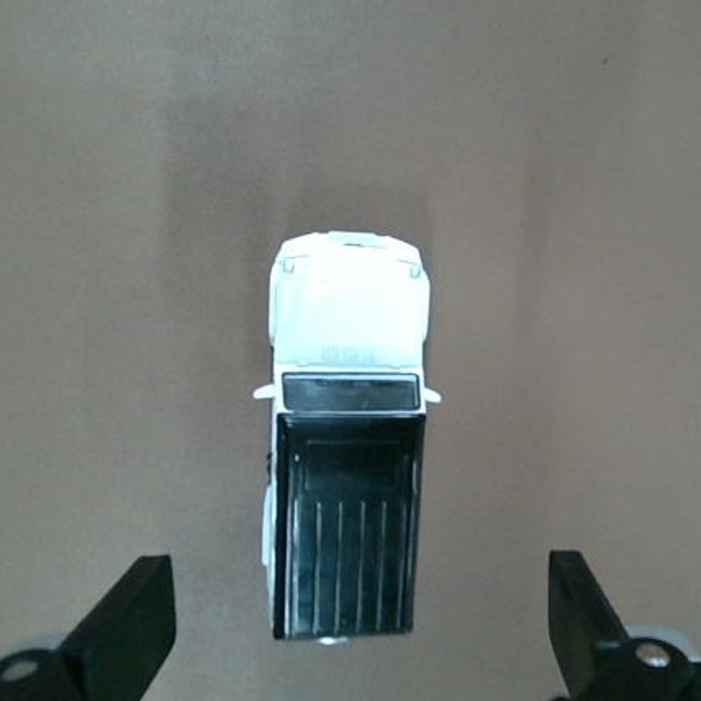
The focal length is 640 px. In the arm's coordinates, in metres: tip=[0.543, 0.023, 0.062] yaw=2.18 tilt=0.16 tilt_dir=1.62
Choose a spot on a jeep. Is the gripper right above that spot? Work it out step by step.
Jeep: pixel (346, 469)
Going straight down, the gripper lands at: (358, 523)
Gap right in the image ≈ -0.002 m
Gap up in the image ≈ 0.018 m
Image right, in the arm's axes = (cos(yaw), sin(yaw)) = (cos(2.18), sin(2.18)) = (-0.572, 0.820)
Image up, in the arm's axes = (-sin(yaw), cos(yaw)) = (-0.820, -0.572)
Move = gap right · image right + gap up · image up = -0.002 · (-0.572, 0.820) + 0.018 · (-0.820, -0.572) = (-0.014, -0.012) m
New position = tip + move = (0.543, 0.023) + (-0.014, -0.012) = (0.529, 0.011) m
Distance to move = √((-0.014)² + (-0.012)²) = 0.018 m
Lined up (within 0.02 m)? 0.018 < 0.02, so yes
